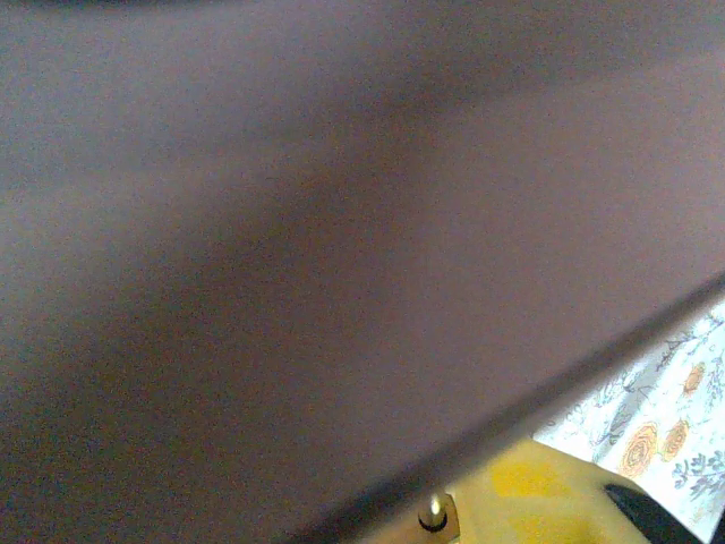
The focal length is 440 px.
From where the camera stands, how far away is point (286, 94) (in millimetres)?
93

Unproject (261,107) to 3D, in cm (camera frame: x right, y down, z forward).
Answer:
(-2.2, -3.4, 9.1)

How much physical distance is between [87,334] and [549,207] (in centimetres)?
13.3

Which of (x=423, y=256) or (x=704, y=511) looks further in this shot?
(x=704, y=511)

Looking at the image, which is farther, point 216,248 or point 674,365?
point 674,365

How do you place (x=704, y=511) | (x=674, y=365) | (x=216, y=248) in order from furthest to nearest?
(x=704, y=511) → (x=674, y=365) → (x=216, y=248)

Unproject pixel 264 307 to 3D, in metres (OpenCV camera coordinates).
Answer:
(-0.024, 0.008, 0.103)

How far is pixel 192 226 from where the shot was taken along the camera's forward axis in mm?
90

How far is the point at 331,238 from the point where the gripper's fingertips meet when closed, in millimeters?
46

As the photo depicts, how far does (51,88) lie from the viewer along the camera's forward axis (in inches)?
2.91

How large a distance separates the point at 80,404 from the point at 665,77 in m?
0.204

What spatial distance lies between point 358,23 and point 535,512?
9.9 centimetres

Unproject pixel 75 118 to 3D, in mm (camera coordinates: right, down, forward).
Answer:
(-51, -27, 76)

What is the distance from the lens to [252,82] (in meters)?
0.089

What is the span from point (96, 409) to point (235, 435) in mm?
31

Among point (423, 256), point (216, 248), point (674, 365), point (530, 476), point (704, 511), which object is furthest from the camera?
point (704, 511)

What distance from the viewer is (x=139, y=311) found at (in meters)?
0.090

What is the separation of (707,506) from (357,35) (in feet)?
1.282

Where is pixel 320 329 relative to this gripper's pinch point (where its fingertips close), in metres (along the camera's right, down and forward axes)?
(-0.013, -0.020, 0.018)

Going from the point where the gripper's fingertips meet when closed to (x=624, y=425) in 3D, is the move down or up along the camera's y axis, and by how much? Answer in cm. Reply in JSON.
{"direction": "down", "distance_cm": 4.0}

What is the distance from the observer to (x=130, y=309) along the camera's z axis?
0.291 ft

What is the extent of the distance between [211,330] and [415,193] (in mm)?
61

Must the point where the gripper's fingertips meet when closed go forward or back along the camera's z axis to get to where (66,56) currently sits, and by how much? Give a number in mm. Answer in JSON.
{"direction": "back", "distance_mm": 20}

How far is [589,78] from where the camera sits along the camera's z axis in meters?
0.138

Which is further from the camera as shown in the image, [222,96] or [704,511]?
[704,511]

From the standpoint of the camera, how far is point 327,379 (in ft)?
0.381

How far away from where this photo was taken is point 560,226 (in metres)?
0.148
